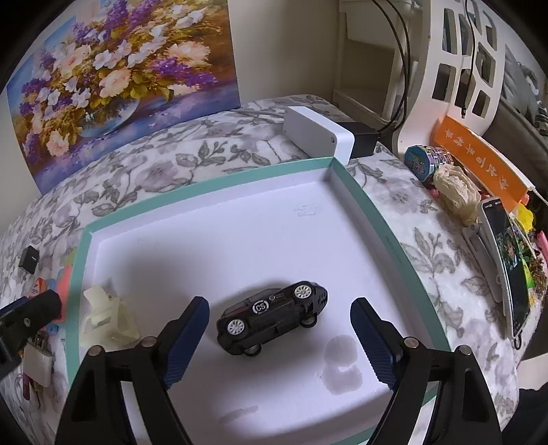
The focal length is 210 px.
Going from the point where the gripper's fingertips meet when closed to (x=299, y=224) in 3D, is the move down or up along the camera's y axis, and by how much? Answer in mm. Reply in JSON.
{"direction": "up", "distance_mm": 52}

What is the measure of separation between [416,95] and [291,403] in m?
0.363

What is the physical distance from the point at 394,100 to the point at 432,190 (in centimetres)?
19.5

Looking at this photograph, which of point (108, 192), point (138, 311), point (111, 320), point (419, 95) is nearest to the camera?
point (111, 320)

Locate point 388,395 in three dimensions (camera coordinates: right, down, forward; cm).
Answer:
(8.1, 11.2, 10.7)

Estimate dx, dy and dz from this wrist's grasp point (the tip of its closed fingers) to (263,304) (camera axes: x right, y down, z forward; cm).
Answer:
(-0.9, 0.1, -0.9)

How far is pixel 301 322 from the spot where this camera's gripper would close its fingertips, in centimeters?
2.4

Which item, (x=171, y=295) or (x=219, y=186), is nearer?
(x=171, y=295)

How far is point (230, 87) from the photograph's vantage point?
324 mm

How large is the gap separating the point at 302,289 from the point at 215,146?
0.820 feet

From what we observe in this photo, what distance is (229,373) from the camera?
12.3cm

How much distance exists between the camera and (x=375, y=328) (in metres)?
0.081

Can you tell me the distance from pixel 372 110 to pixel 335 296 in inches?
15.94

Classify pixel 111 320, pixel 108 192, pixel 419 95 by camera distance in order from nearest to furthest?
pixel 111 320
pixel 419 95
pixel 108 192

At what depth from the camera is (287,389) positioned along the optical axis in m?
0.117

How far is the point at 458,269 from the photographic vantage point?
162 mm

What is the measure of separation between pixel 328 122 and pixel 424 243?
0.178 meters

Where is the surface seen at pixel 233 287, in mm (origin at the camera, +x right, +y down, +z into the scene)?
(-34, 36, 159)

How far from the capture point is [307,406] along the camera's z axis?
4.29 inches

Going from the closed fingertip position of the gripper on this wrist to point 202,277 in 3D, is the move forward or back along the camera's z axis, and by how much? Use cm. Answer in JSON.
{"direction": "forward", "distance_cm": 3.5}

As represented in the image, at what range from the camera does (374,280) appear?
0.159 metres

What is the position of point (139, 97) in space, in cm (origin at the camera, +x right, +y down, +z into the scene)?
(-26.9, -28.0, 27.1)

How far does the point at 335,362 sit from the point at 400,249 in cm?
9.7

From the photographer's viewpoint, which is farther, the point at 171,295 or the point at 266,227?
the point at 266,227

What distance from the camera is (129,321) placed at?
0.427 feet

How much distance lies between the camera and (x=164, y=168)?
256 millimetres

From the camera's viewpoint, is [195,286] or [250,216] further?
[250,216]
